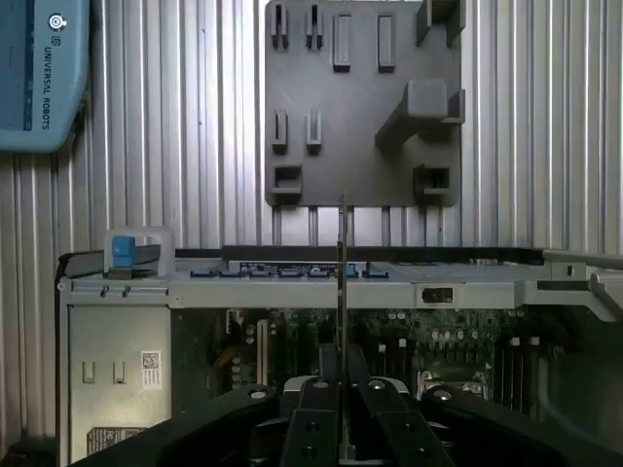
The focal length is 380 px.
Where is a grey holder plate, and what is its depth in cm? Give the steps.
Location: (351, 63)
Opposite edges: (266, 103), (462, 103)
Span in pixels = 462 - 266 = 196 px
Physical span ≈ 19.7 cm
Depth = focal length * physical span / span in pixels = 380 * 19.7 / 196 = 38.2 cm
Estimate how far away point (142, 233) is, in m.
0.278
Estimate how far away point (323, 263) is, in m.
0.399
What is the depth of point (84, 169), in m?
0.408
